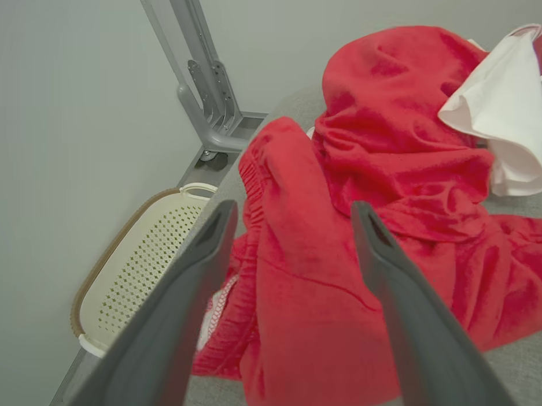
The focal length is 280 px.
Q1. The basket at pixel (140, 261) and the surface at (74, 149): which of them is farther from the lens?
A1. The basket at pixel (140, 261).

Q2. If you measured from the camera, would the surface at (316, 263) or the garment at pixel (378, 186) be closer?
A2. The surface at (316, 263).

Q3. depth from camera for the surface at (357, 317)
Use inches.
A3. 4.3 in.

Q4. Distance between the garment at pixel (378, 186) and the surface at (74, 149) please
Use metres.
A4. 0.471 m.

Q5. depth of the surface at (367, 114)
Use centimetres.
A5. 18.4 cm.

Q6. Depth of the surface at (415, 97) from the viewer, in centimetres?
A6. 18.0 cm.

